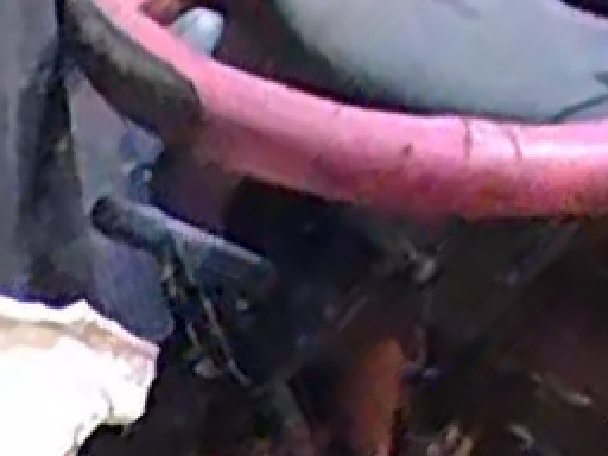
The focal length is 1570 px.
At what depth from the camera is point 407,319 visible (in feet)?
2.891

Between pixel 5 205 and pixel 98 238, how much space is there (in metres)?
0.052

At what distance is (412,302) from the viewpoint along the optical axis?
87.4 cm

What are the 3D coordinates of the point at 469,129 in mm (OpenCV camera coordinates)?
(73, -44, 696)

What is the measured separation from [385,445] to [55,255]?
24.1 cm

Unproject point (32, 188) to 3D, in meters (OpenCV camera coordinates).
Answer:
(-0.137, -0.020, 0.793)

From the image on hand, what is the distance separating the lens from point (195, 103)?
28.41 inches

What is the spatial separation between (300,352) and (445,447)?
0.375ft

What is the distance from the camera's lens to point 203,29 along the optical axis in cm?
94.9

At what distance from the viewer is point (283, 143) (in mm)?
695

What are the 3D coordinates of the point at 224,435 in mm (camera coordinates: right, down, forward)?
(-47, 124, 931)

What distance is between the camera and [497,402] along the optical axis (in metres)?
0.992

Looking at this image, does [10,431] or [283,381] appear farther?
[283,381]

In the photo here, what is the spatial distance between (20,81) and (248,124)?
0.463 ft

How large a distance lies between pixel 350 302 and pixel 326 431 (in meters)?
0.085

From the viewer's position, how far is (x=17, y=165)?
786 millimetres

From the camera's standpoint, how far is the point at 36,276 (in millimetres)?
810

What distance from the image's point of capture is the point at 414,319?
34.66 inches

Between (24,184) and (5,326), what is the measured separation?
0.103 metres
